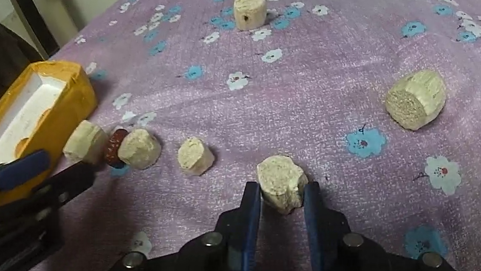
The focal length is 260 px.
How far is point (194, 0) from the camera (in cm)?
34.7
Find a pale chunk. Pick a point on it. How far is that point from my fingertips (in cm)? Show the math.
Where the fingertips would meet: at (282, 197), depth ~ 12.9 cm
Pale chunk: at (282, 187), depth ~ 11.7 cm
Ahead = object depth - fingertip depth = 11.7 - 12.9 = -1.2 cm
Right of the fingertips ~ 0.0 cm
Down from the fingertips ~ -0.8 cm
Distance = sqrt(ahead**2 + right**2 + down**2) = sqrt((-1.2)**2 + 0.0**2 + (-0.8)**2) = 1.4 cm
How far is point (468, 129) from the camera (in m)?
0.13
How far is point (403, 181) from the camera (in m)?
0.12
